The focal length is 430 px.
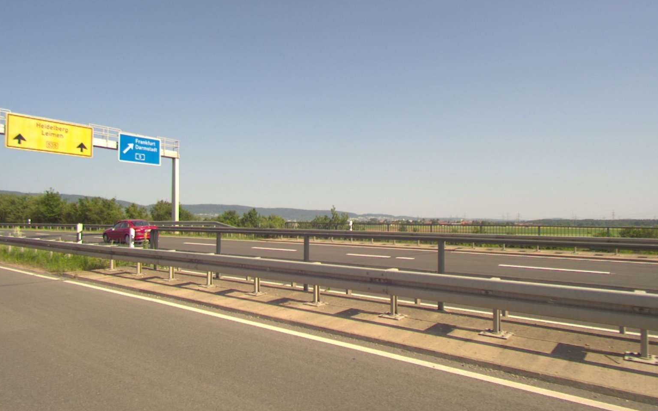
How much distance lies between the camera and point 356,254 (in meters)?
18.4

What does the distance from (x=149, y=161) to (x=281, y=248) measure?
58.0ft

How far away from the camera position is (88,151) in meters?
29.8

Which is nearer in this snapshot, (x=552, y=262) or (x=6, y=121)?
(x=552, y=262)

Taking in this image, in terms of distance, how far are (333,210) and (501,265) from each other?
19.6 m

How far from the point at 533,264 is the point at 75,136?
95.4 ft

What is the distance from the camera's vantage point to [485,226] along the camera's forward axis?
66.0 feet

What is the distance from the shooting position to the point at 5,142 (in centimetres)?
2551

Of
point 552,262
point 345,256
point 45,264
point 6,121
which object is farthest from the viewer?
point 6,121

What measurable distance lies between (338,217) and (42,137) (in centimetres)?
2099

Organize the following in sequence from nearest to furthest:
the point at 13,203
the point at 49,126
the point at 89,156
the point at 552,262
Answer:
the point at 552,262 → the point at 49,126 → the point at 89,156 → the point at 13,203

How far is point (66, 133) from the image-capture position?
28.6 meters

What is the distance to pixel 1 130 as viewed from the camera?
25792mm

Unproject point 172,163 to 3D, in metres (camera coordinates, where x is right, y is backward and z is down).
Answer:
(-13.29, -35.93, -3.49)

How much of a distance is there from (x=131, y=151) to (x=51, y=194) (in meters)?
35.3

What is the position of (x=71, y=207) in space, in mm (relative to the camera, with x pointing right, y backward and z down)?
(-33702, -54872, 232)

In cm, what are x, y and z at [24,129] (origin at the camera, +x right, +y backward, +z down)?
(-1939, -2659, -471)

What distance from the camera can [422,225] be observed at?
22.1m

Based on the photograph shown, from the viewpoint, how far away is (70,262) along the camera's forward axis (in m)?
10.7

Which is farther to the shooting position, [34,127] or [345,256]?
[34,127]

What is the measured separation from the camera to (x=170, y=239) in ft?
77.6

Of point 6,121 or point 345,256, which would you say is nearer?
point 345,256

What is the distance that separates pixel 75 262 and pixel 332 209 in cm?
2355
